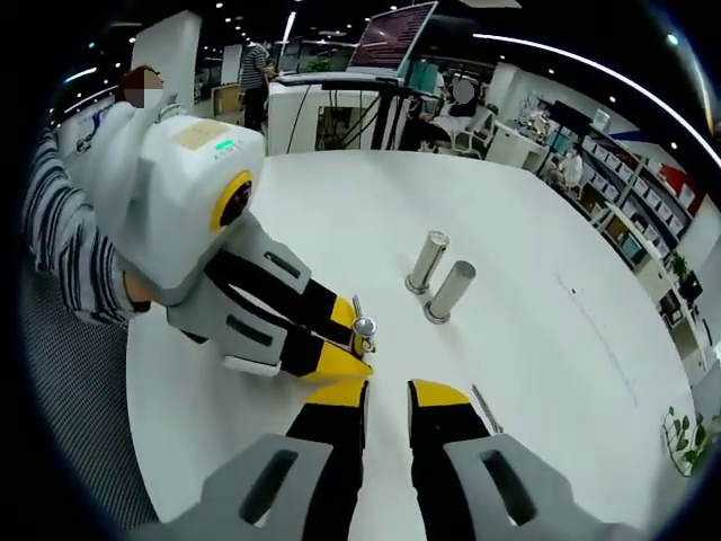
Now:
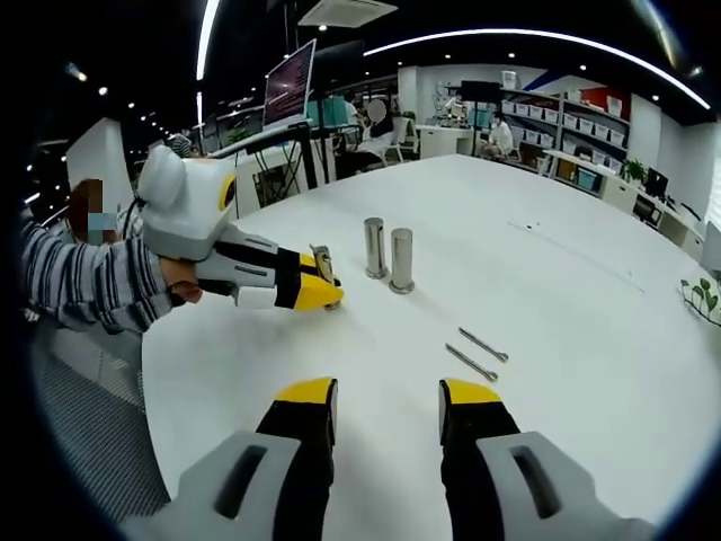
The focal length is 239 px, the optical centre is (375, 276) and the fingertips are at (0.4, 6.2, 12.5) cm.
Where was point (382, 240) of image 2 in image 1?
[439, 260]
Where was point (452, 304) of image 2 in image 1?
[478, 352]
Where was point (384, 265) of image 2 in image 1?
[428, 282]
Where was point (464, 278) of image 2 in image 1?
[499, 328]
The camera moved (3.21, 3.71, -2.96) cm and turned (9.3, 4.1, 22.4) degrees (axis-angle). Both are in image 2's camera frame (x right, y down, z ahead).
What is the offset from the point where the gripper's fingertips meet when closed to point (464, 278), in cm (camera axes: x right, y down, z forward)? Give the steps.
Same point in image 1: (499, 328)
Lens distortion: noticeable, but triangulation still works here
Without the rotation = (499, 328) rotated by (-9.3, -4.1, -22.4) degrees = (500, 318)
Parallax in y = 318 - 278 = 40 px
Pixels from centre = 318 - 276 = 42 px
Depth = (focal length × move down - pixels from centre × move ahead) / parallax = (239 × 3.71 - 42 × (-2.96)) / 40 = (886.69 - (-124.32)) / 40 = 1011.01 / 40 = 25.3 cm
Right of the camera ≈ 9.9 cm
Down from the camera ≈ 0.3 cm
Offset = (right, down, depth) - fingertips = (9.9, 0.3, 25.3) - (0.4, 6.2, 12.5) = (9.5, -5.9, 12.8) cm
Between the fingers? no
